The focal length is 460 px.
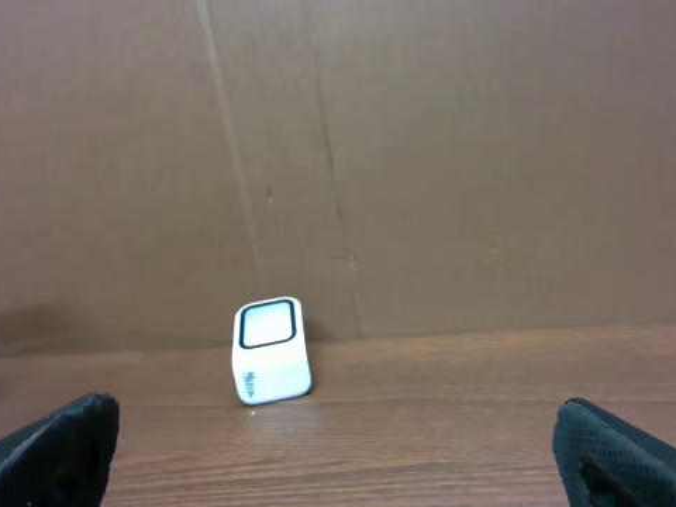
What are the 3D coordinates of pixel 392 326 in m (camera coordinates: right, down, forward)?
(0.078, 0.104, 0.659)

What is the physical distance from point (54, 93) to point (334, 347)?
1.899 ft

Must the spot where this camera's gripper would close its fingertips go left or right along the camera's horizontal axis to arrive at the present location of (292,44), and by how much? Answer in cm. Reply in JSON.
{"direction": "left", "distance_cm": 5.8}

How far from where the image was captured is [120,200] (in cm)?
72.3

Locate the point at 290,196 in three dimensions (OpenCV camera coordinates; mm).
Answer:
(-66, -80, 643)

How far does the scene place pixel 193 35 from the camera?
613 millimetres

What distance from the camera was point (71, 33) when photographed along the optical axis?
66.1 centimetres

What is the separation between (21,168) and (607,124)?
2.861 feet

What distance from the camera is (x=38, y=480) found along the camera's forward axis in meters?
0.07

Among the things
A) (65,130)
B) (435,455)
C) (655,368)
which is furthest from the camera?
(65,130)

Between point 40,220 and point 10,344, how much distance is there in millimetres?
292

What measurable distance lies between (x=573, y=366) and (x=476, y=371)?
105mm

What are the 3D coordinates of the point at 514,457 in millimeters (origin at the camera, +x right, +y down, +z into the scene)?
(152, 175, 391)

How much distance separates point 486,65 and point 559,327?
0.34m

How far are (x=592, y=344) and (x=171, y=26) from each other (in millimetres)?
679

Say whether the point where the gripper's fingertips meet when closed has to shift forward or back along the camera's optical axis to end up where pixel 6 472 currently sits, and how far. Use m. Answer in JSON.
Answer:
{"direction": "back", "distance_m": 0.030}

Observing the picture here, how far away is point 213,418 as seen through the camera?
1.760 ft

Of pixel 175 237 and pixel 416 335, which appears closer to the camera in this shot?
pixel 416 335

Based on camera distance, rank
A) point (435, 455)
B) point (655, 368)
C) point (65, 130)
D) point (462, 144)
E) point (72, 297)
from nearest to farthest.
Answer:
point (435, 455), point (655, 368), point (462, 144), point (65, 130), point (72, 297)

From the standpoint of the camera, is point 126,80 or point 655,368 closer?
point 655,368

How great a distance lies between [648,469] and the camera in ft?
0.22

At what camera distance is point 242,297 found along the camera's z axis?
2.341ft

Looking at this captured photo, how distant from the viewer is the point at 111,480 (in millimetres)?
458

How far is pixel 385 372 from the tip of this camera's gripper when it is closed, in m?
0.49

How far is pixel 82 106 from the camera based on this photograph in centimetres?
69.1

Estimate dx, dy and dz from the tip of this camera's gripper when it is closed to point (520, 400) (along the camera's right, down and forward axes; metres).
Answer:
(0.186, 0.116, 0.370)
